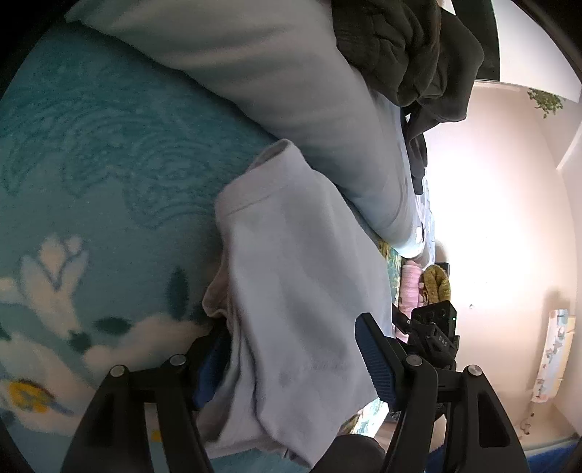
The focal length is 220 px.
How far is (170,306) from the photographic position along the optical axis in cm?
9.3

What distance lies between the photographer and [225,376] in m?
0.09

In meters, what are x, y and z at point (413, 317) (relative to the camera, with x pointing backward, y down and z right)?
(-0.309, 0.103, 0.192)

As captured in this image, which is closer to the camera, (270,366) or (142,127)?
(142,127)

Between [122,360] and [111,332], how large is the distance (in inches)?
0.57

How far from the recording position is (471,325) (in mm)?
1614

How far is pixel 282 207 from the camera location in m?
0.10

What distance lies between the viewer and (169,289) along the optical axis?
0.305ft

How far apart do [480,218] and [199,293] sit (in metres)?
2.24

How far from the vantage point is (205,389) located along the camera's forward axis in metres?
0.07

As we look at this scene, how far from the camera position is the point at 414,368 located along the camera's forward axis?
0.07 meters

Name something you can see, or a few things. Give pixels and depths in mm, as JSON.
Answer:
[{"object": "pale lilac garment", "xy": [291, 255], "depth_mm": 110}, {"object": "teal floral blanket", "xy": [109, 164], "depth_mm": 62}]

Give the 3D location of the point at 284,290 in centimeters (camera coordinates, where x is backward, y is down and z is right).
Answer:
(-11.1, 1.9, -0.4)

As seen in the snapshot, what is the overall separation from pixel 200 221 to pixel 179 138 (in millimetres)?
44

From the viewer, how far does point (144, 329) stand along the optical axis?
0.08 meters

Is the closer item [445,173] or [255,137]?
[255,137]

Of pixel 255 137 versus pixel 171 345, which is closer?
pixel 171 345

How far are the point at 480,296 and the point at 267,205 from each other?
236.4cm
